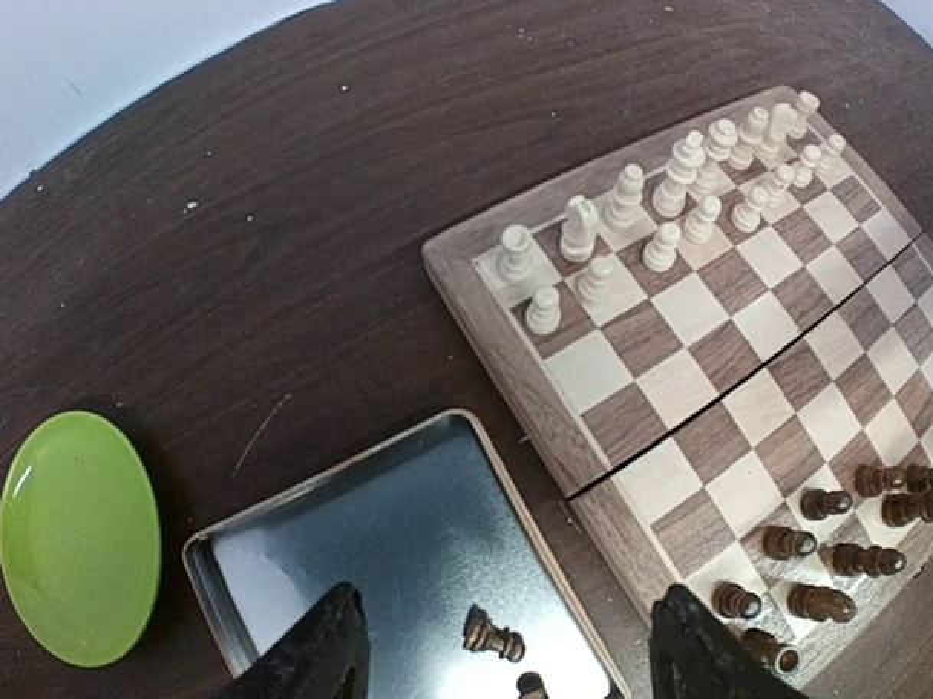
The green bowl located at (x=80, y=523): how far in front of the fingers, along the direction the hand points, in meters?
About 0.096m
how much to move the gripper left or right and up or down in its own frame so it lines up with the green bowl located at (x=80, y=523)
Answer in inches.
Left by 10.1in, then down by 4.1in
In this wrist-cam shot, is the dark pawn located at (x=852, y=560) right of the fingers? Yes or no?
Yes
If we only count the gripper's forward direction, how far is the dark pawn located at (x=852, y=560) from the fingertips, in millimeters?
About 67mm
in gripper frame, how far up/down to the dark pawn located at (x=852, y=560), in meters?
Down by 0.079m
